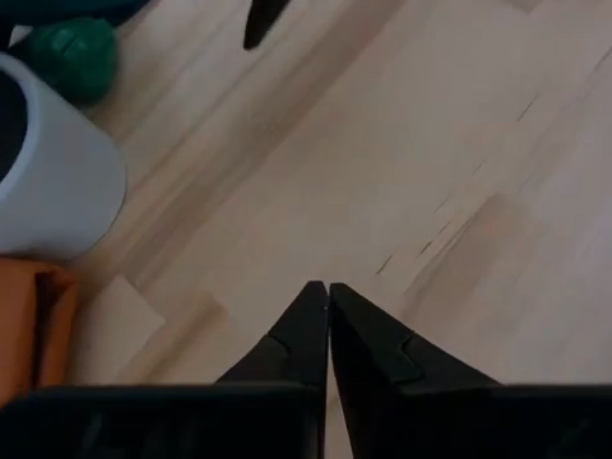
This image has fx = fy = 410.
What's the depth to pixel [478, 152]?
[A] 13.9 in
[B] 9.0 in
B
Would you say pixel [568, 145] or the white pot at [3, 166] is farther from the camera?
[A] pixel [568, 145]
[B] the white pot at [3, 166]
A
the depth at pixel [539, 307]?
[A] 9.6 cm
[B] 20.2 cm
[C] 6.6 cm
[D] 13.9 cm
B
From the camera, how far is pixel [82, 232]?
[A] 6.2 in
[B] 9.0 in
B
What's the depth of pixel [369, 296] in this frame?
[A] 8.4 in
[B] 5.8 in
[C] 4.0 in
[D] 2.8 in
A
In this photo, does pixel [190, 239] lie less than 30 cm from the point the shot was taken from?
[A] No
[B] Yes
B
